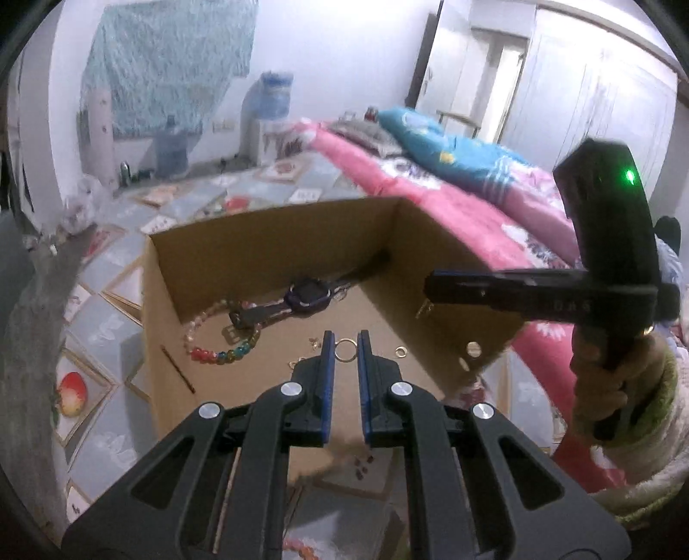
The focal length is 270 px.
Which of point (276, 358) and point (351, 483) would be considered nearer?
point (351, 483)

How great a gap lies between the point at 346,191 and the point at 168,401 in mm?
485

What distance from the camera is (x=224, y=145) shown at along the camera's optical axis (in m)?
1.820

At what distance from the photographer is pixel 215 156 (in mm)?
1840

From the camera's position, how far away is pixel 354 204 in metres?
0.299

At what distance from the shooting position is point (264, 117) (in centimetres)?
169.9

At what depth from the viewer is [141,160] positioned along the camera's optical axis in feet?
4.721

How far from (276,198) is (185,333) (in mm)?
339

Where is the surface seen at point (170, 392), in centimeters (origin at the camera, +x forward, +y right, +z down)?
(13.6, -11.8, 7.9)

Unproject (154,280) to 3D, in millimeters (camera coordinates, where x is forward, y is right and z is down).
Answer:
(181, -162, 5)

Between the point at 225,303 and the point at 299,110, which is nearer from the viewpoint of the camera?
the point at 225,303

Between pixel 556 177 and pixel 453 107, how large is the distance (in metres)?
3.356

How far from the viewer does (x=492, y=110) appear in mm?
2507

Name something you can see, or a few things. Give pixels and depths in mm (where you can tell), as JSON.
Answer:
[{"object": "gold ring", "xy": [346, 349]}, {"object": "cardboard box", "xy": [276, 241], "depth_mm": 277}]

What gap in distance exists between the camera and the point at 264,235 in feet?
0.866

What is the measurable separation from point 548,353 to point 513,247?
0.864ft

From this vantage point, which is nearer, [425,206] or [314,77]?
[425,206]

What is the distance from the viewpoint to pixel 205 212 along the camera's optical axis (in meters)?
0.429
